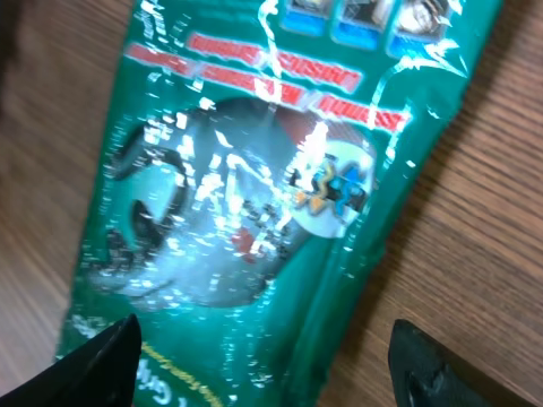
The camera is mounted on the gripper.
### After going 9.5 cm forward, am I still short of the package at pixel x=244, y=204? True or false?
false

